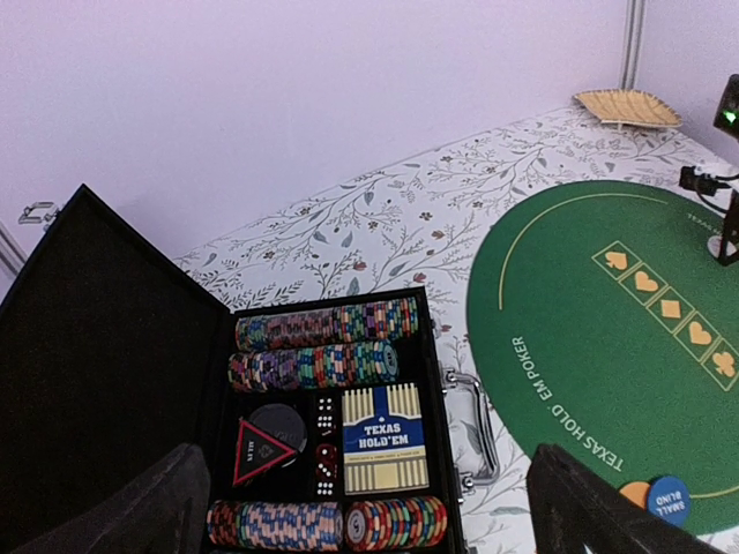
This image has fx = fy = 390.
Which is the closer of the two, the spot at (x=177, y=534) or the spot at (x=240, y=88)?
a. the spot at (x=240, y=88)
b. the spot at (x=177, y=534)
b. the spot at (x=177, y=534)
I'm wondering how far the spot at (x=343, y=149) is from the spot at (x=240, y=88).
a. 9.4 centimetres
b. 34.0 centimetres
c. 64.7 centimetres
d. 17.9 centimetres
d. 17.9 centimetres
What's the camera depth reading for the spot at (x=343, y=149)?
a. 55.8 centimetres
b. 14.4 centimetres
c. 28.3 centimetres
a. 55.8 centimetres
